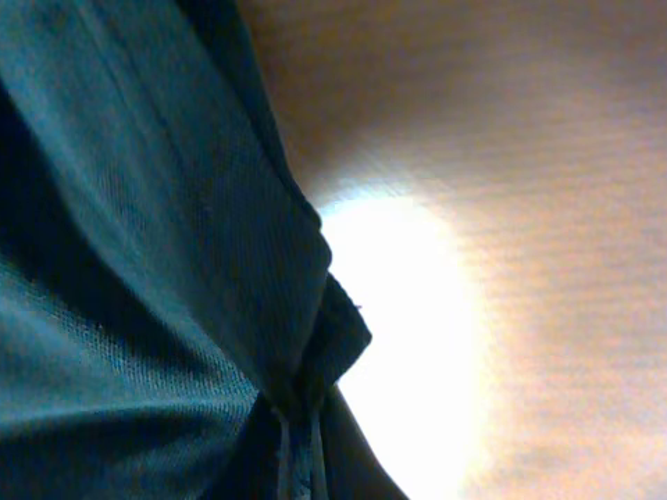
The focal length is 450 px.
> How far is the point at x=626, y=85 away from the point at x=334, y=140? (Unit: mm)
74 mm
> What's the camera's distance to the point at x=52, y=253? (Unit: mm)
134 mm
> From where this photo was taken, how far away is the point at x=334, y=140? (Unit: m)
0.125 m
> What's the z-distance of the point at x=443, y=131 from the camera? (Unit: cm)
12.3 cm
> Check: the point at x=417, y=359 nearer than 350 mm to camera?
Yes
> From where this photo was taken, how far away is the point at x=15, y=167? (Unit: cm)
12.6 cm
